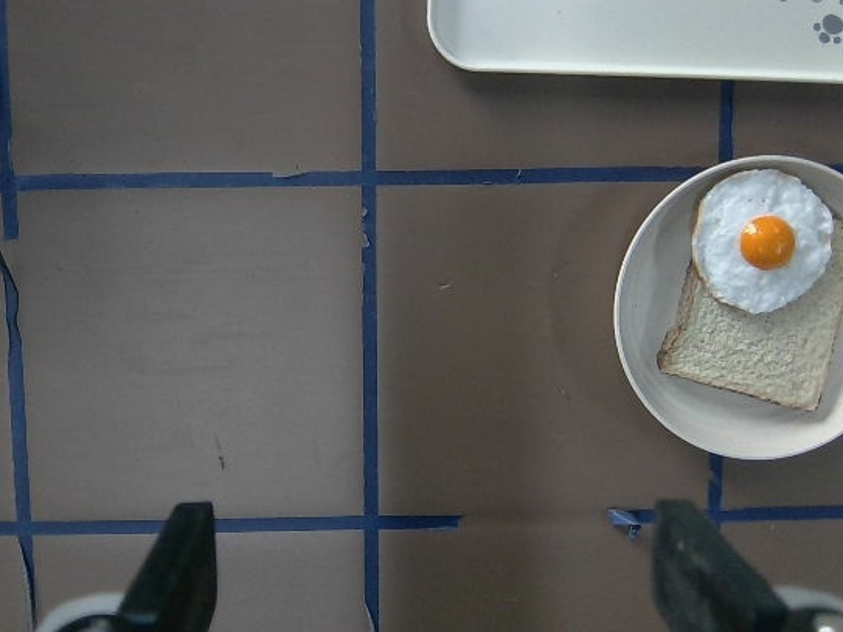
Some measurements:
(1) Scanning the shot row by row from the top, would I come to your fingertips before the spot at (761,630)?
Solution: Yes.
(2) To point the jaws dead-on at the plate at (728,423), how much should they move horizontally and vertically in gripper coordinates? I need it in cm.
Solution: Move the gripper 22.4 cm right and 8.6 cm down.
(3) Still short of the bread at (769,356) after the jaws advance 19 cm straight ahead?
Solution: yes
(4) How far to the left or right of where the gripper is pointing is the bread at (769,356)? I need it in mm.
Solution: Looks like 246 mm right.
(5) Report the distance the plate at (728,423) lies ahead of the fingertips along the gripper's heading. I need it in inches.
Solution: 12.5 in.
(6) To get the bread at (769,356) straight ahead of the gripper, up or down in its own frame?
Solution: The gripper should go down.
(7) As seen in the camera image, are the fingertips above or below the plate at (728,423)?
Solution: The fingertips appear below the plate at (728,423) in the camera image.
